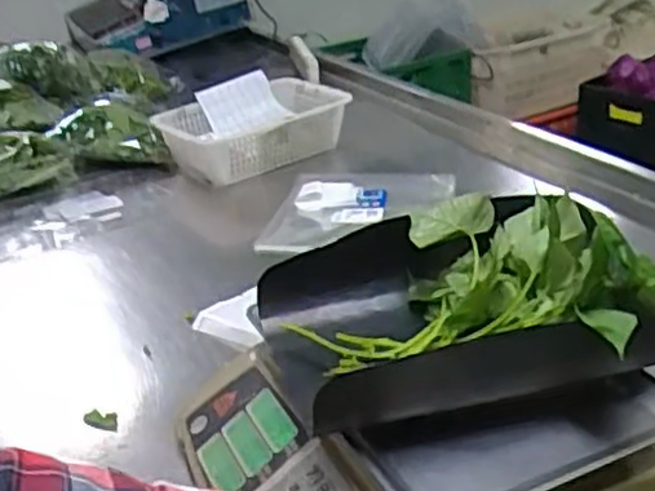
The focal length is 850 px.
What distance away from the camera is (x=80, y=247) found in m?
1.190

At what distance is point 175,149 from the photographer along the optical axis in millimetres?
1352

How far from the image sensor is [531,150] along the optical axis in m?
1.297

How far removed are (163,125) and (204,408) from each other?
67.5 centimetres

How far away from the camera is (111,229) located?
1.239m

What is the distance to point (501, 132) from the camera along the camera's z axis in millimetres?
1470

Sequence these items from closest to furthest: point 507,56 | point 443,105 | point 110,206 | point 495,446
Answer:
1. point 495,446
2. point 110,206
3. point 443,105
4. point 507,56

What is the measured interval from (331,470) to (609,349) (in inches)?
8.97

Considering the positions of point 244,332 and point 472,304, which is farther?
point 244,332

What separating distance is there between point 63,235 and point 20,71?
17.50 inches

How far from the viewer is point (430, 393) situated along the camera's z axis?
61.0 cm

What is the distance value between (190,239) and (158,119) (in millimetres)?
236

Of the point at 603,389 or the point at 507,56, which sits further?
the point at 507,56

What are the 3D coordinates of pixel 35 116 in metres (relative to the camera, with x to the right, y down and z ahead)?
(-0.489, -0.215, 1.408)

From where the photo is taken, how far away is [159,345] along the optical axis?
98.6 centimetres

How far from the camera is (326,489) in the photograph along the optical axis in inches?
25.64

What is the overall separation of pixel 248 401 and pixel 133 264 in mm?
435

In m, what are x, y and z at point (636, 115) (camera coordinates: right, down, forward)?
(0.997, -0.419, 2.759)

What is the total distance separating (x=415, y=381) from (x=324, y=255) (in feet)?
0.672

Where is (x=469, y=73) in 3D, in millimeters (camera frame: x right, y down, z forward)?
(461, -560, 2762)

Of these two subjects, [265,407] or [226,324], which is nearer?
[265,407]

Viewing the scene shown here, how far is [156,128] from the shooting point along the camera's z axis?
1.350 metres

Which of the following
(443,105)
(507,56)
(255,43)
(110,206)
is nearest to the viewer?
(110,206)
